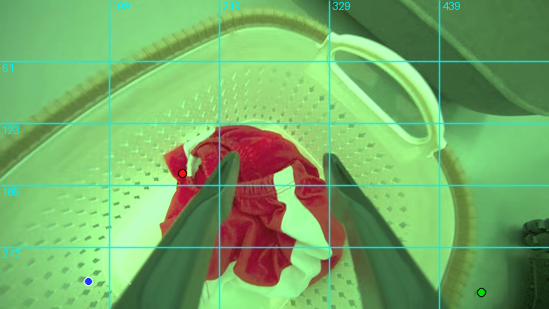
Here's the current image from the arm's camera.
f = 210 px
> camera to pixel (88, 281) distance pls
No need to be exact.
That's 170 mm.
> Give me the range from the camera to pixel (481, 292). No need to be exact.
Around 295 mm.
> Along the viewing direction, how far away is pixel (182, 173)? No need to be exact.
Its depth is about 212 mm.
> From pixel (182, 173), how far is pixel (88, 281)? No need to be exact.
Looks like 120 mm.
